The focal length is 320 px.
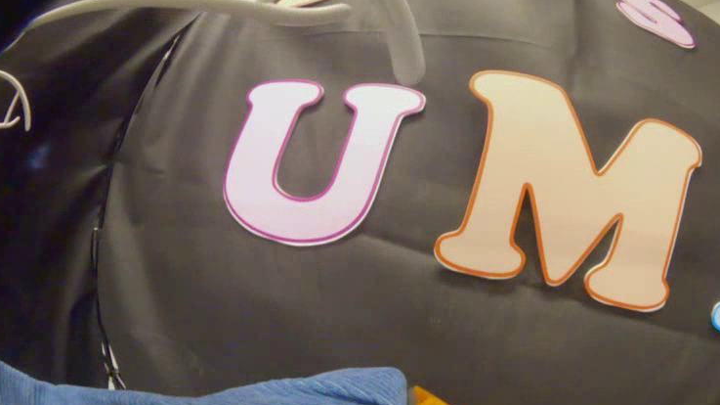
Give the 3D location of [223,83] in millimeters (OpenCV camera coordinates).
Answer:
(-286, -292, 561)

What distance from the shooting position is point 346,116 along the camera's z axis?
448 millimetres

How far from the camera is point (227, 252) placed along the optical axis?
1.485 ft

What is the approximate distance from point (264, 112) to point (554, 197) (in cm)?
46.3

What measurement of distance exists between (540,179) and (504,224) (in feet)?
0.260

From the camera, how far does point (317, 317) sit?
393 mm

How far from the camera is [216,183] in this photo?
1.609 feet

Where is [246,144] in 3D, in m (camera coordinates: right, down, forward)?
(-0.190, -0.117, 0.495)

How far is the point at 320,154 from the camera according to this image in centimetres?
44.3

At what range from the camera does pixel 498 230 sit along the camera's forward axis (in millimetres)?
344

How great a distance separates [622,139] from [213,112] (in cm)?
67.6

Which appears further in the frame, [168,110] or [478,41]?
[168,110]

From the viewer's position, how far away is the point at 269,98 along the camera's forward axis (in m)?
0.509

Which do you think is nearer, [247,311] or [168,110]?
[247,311]

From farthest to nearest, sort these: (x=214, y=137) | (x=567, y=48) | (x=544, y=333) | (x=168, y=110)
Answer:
(x=168, y=110), (x=214, y=137), (x=567, y=48), (x=544, y=333)

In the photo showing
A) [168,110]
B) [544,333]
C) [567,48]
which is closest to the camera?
[544,333]

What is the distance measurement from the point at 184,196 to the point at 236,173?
12.9 cm

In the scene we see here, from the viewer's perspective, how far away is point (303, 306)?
401 millimetres

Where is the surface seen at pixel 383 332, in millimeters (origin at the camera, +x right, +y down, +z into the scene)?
(27, 185, 363)

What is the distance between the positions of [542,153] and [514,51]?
194 millimetres

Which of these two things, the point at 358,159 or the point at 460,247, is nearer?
the point at 460,247

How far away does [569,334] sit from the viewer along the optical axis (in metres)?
0.289

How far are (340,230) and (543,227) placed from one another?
257mm
